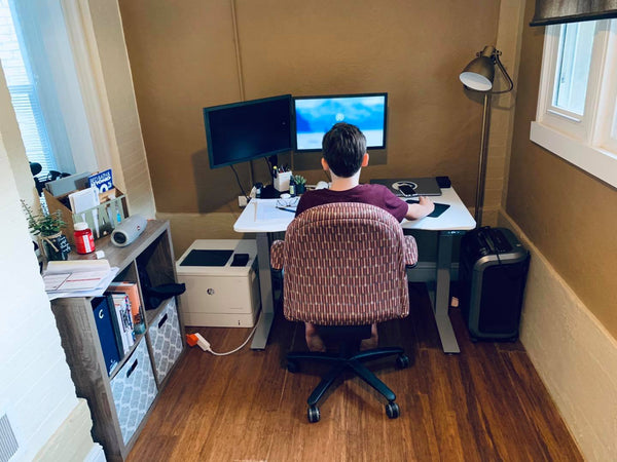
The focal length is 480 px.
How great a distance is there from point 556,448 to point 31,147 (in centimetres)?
286

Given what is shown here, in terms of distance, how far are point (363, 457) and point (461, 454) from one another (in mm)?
402

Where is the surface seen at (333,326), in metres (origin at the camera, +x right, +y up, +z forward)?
(0.11, -0.40, 2.02)

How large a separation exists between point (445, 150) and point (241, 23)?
58.6 inches

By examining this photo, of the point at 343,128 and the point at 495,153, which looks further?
the point at 495,153

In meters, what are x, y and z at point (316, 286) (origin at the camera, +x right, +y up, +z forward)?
(0.03, -0.22, 1.87)

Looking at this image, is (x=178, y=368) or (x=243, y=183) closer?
(x=178, y=368)

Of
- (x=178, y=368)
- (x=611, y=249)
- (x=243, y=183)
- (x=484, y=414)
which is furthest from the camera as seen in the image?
(x=243, y=183)

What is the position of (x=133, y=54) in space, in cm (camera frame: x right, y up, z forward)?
(-110, 111, 303)

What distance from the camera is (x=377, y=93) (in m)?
2.79

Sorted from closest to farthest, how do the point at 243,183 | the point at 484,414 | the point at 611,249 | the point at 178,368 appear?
the point at 611,249 → the point at 484,414 → the point at 178,368 → the point at 243,183

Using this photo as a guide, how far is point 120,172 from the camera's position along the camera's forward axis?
2928 millimetres

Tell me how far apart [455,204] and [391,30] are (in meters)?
1.11

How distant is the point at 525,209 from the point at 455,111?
0.76m

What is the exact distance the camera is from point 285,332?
288cm

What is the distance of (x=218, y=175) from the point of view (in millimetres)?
3295

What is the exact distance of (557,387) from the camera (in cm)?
221

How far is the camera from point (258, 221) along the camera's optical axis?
2.48 m

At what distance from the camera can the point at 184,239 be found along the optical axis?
351 centimetres

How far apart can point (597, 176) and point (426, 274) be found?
5.31ft

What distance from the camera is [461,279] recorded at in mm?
2936

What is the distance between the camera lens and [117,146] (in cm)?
288

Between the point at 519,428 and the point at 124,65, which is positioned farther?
the point at 124,65
